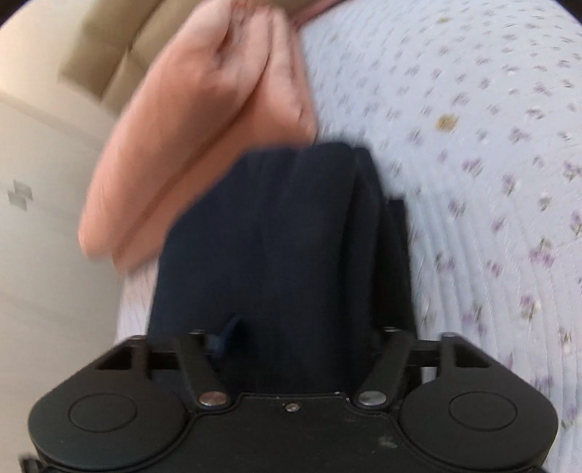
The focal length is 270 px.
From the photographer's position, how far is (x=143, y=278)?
551 mm

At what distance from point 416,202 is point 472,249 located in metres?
0.059

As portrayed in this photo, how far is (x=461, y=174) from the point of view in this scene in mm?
172

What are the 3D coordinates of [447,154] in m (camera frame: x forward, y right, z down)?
(0.185, 0.124, -0.080)

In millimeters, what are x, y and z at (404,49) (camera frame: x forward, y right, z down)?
(265, 146, -273)

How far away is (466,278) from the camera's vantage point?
5.99 inches

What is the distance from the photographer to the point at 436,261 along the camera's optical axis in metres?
0.171

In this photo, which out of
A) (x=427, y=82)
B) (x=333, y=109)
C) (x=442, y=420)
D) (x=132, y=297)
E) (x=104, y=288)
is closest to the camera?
(x=442, y=420)

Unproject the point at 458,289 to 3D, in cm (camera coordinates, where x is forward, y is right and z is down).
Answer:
(15.4, 10.8, 2.4)

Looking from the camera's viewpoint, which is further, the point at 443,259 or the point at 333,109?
the point at 333,109

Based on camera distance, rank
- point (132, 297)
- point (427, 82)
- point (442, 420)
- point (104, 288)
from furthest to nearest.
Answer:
point (104, 288) > point (132, 297) > point (427, 82) > point (442, 420)

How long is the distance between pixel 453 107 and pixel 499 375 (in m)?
0.241

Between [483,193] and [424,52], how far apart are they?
224 millimetres

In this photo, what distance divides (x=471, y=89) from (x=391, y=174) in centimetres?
13.2

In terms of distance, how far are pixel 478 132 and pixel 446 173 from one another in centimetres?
5.5

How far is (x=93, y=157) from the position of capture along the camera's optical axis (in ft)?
3.951

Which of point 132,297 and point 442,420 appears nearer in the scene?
point 442,420

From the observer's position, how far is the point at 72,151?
108.3 centimetres

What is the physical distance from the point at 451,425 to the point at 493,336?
125 mm

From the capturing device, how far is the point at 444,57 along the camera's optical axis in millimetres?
219

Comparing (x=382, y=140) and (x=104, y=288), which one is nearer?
(x=382, y=140)

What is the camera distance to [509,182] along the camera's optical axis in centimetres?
14.5

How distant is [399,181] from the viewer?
0.210 meters
